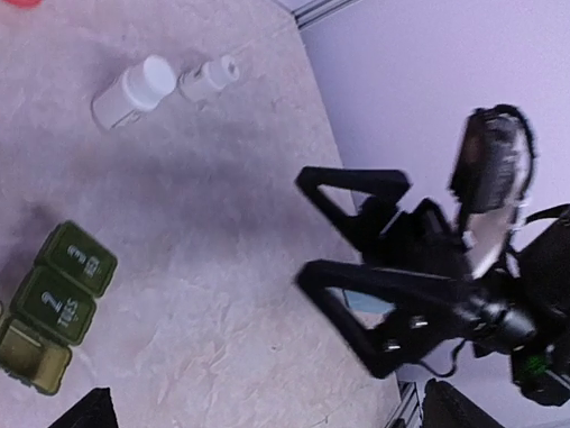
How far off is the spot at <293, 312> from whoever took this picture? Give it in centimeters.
39.9 cm

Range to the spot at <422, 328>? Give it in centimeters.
18.9 cm

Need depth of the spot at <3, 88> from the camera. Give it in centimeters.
19.6 cm

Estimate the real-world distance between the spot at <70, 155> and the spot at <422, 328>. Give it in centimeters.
23.5 cm

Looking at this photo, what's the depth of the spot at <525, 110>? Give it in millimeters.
554 mm

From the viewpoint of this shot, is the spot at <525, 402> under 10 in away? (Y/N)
N

